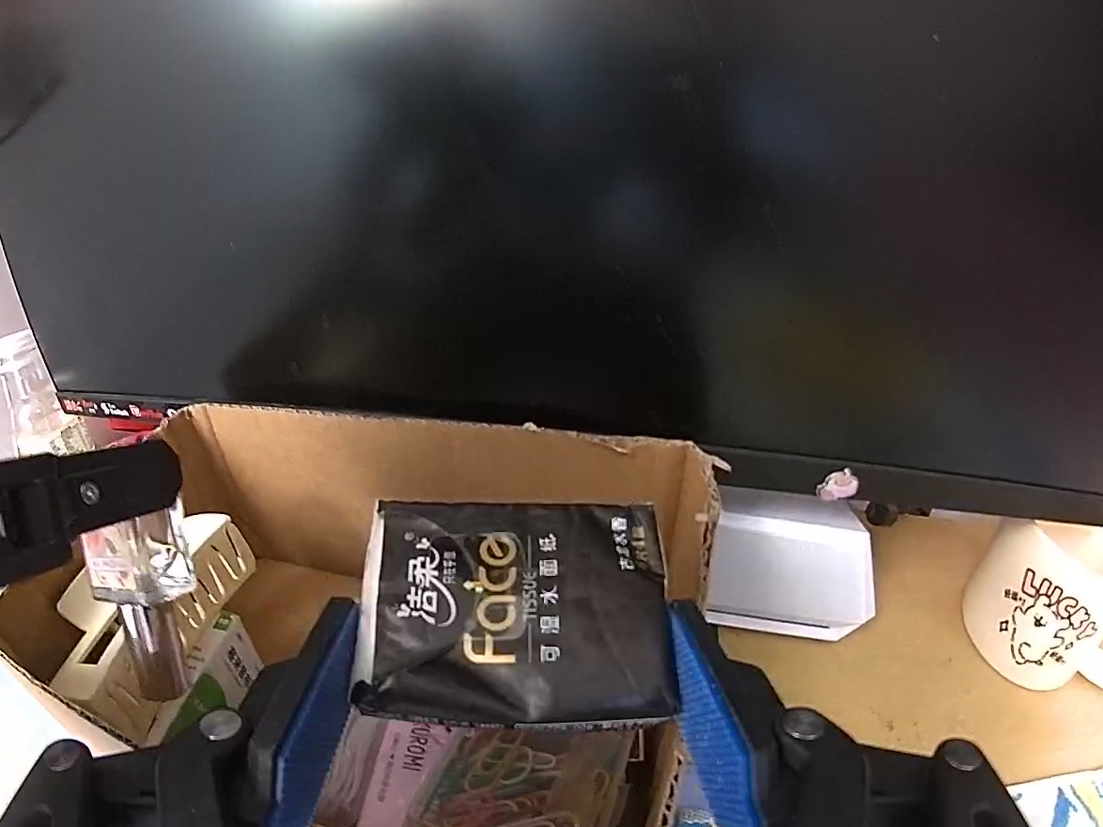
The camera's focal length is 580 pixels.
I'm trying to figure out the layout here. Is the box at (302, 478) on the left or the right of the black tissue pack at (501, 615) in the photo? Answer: Left.
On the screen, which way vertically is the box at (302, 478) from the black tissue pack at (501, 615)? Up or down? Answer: Up.
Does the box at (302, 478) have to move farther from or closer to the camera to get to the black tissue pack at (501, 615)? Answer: Closer.
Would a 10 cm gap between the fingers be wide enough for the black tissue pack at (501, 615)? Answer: Yes.
